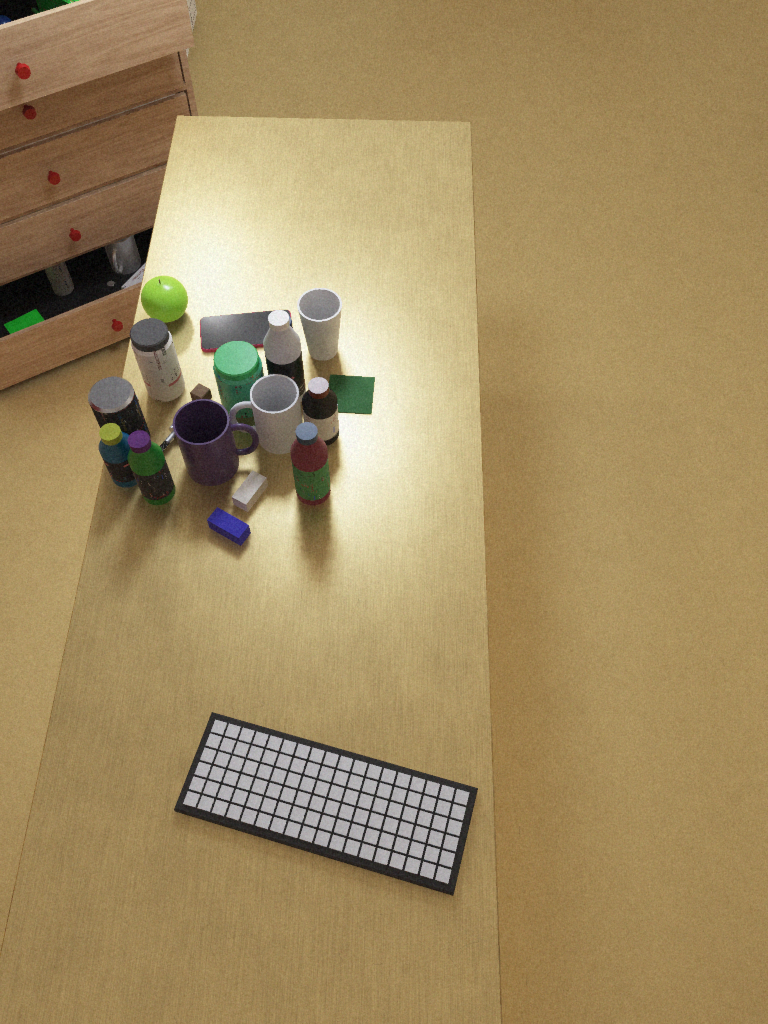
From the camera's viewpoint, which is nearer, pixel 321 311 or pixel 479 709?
pixel 479 709

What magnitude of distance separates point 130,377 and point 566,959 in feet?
4.162

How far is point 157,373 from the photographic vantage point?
4.621 ft

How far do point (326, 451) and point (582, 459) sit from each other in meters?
1.050

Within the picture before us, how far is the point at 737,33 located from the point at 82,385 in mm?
2404

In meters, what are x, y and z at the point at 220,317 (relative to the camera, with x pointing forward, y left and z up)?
(1.556, 0.275, 0.328)

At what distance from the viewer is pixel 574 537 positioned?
2.085 m

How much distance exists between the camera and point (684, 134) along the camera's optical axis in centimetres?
277.9

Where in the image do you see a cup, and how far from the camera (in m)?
(320, 331), 1.447 m

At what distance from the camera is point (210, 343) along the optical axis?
1527mm

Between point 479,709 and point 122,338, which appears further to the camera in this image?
point 122,338

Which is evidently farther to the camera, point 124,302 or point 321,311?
point 124,302

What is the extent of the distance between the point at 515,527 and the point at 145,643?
1047 mm

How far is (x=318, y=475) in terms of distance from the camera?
1.316 metres

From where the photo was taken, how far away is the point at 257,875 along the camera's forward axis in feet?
3.678

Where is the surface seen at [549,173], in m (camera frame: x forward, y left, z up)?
(2.689, -0.482, 0.986)

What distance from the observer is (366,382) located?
1.495 metres

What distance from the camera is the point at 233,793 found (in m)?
1.156
